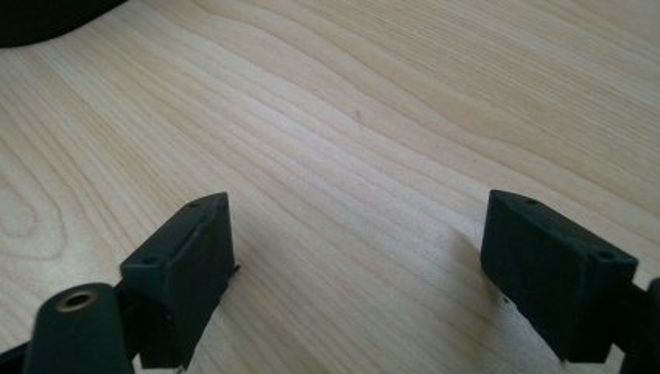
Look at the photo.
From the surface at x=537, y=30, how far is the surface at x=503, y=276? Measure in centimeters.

13.3 cm

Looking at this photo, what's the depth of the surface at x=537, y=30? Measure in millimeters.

157 mm

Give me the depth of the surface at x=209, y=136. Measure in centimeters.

12.6 cm

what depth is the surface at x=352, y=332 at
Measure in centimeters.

9.4 cm

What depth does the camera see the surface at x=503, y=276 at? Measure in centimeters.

8.3 cm

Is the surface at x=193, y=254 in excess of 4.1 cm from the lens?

yes

